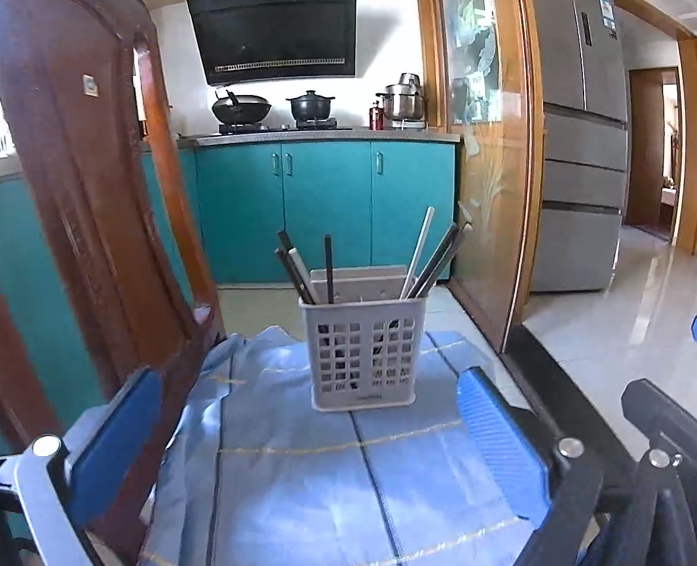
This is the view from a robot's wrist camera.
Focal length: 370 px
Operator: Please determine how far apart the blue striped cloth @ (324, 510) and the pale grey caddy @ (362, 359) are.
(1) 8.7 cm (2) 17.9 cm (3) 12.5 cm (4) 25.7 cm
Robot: (2) 17.9 cm
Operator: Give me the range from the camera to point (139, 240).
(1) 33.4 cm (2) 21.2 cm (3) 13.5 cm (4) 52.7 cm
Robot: (1) 33.4 cm
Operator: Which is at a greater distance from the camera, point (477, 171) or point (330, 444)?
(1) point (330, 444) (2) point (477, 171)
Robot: (2) point (477, 171)
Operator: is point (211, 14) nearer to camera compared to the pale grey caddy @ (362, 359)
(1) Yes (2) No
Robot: (2) No
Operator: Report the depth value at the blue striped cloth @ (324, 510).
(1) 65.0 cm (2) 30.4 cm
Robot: (2) 30.4 cm
